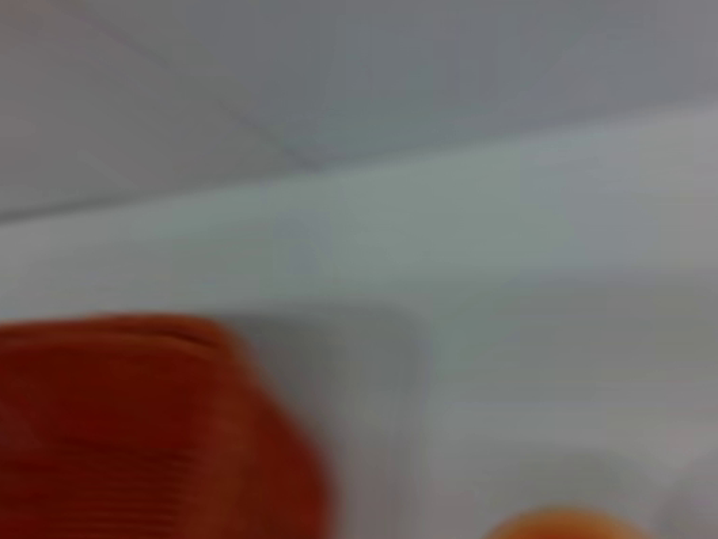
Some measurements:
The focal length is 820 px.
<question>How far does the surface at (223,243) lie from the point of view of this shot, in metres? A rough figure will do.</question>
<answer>0.51 metres</answer>
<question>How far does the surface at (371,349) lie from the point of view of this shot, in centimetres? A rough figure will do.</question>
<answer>42 centimetres</answer>
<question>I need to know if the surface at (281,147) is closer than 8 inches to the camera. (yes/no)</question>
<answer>no</answer>
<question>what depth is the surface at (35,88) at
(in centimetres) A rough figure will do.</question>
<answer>42 centimetres</answer>
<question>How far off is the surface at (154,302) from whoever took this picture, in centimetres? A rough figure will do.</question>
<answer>53 centimetres</answer>
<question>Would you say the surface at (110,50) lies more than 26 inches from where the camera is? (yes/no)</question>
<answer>no</answer>
